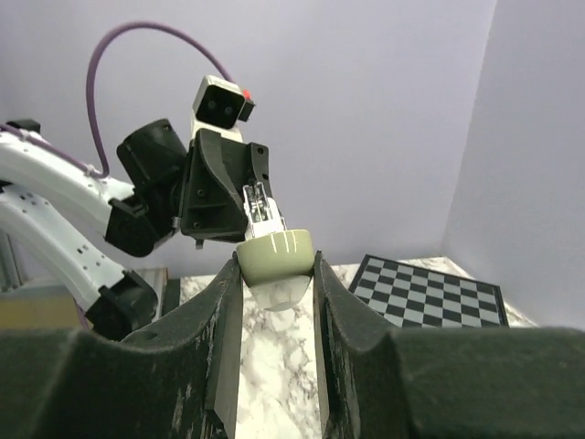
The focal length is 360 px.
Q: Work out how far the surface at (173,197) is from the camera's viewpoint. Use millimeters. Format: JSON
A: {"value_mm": 403}
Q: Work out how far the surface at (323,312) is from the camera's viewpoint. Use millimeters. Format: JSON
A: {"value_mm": 99}
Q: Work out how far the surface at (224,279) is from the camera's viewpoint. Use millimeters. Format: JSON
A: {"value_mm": 120}
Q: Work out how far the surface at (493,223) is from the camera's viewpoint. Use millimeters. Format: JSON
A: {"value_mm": 846}
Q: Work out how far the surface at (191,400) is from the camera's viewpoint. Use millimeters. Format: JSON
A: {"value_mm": 68}
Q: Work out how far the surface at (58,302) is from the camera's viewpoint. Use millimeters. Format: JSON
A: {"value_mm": 693}
